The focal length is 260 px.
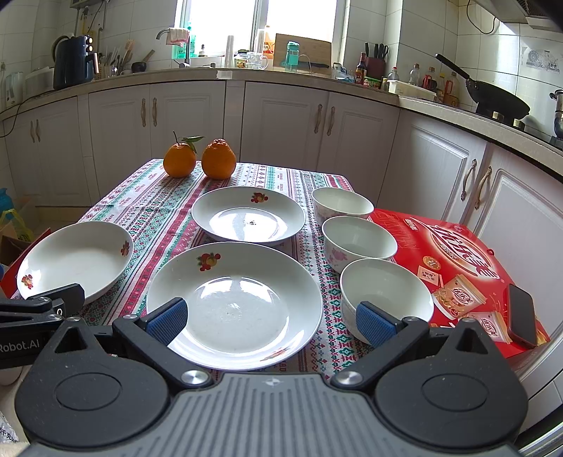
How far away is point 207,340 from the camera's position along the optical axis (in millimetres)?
246

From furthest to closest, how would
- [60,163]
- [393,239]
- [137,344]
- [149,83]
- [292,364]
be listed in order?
[60,163] → [149,83] → [393,239] → [292,364] → [137,344]

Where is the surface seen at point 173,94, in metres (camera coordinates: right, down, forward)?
(-0.465, -0.689, 1.020)

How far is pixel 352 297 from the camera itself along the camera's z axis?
11.18 inches

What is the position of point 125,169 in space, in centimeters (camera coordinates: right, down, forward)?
(-79.1, -38.7, 121.3)

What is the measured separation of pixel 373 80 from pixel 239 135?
0.884 meters

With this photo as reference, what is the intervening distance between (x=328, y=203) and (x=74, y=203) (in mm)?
1594

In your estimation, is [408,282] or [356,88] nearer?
[408,282]

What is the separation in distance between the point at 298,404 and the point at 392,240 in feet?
1.154

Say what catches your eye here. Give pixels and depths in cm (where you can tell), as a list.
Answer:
- red box [454, 249]: 47.6 cm
- phone [523, 314]

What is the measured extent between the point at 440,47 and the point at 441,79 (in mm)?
239

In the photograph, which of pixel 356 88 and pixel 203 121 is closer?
pixel 356 88

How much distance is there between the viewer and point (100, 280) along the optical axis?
28.7 cm

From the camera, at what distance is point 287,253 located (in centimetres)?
38.9

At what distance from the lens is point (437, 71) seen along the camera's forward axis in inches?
42.90

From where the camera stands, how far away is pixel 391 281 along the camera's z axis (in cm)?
29.5

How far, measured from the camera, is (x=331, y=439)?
3.9cm

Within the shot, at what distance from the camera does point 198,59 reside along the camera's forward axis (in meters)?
1.307
